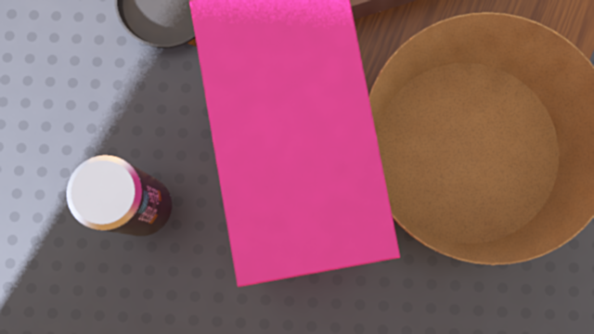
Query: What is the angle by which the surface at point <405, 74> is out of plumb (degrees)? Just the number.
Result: 15
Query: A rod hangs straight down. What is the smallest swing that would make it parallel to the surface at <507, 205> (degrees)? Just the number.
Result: 90
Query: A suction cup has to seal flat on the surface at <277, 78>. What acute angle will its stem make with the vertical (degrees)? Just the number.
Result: 0
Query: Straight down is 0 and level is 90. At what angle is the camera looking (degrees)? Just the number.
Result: 7
